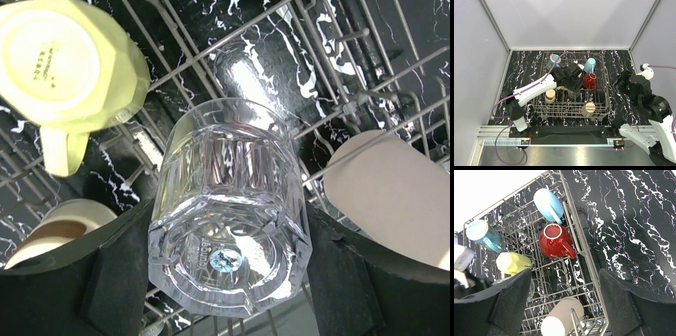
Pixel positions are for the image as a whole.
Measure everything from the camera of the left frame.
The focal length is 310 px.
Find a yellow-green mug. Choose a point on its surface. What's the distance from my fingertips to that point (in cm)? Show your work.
Where the fingertips would meet: pixel (230, 211), depth ≈ 14.9 cm
Yellow-green mug: pixel (59, 65), depth ≈ 15.3 cm
Forward = object depth - fingertip depth = 15.3 - 14.9 = 0.4 cm
Right of the fingertips ≈ -8.5 cm
Down from the fingertips ≈ -7.2 cm
Total distance = √(forward² + right² + down²) = √(0.4² + (-8.5)² + (-7.2)²) = 11.1 cm
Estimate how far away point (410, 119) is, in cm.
25.1
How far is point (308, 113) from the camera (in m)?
0.322
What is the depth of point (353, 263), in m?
0.080
